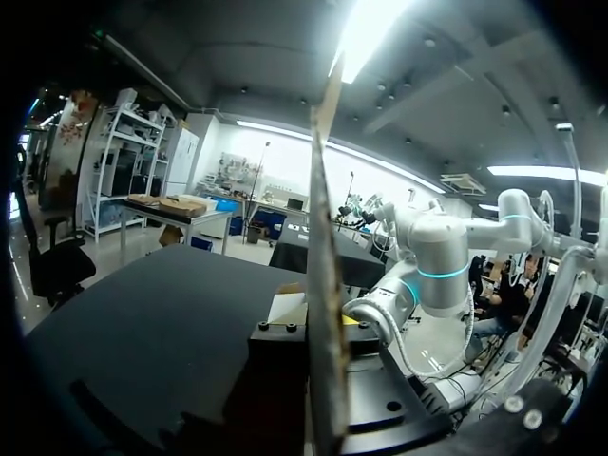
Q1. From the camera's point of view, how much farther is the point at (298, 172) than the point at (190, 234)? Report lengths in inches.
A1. 135.7

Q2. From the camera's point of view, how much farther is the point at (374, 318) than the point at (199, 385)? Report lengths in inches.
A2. 4.0

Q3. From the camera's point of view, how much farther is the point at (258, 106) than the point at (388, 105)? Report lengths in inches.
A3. 39.2

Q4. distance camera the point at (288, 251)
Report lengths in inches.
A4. 45.5

